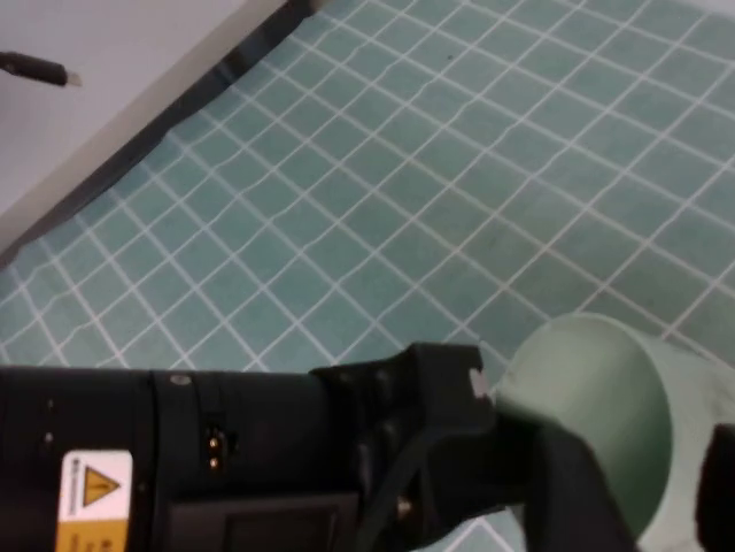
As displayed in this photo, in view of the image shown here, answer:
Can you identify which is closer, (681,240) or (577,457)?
(577,457)

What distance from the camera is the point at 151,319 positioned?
56.5cm

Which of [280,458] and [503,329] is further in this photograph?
[503,329]

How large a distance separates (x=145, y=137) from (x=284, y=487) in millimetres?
614

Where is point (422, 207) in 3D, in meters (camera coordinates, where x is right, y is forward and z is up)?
(0.044, 0.540, 0.065)

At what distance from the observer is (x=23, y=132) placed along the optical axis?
2.282 ft

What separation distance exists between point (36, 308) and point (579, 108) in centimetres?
48.8

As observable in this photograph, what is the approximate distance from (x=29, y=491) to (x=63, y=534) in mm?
12

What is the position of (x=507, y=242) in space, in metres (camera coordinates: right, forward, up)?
(0.100, 0.493, 0.034)

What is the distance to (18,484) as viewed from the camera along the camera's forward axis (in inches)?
5.93

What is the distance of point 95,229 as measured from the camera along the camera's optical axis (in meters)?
0.652

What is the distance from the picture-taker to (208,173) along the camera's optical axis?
63.4 centimetres

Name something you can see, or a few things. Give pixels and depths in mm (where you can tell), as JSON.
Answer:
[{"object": "cup", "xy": [597, 403]}, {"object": "yellow warning-triangle sticker", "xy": [94, 493], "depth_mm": 158}]

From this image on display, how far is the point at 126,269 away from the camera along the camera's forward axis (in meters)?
0.608

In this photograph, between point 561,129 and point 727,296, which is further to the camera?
point 561,129

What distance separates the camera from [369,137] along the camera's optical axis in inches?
23.61

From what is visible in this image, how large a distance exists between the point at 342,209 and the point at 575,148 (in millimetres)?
184

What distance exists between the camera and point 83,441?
0.159 metres
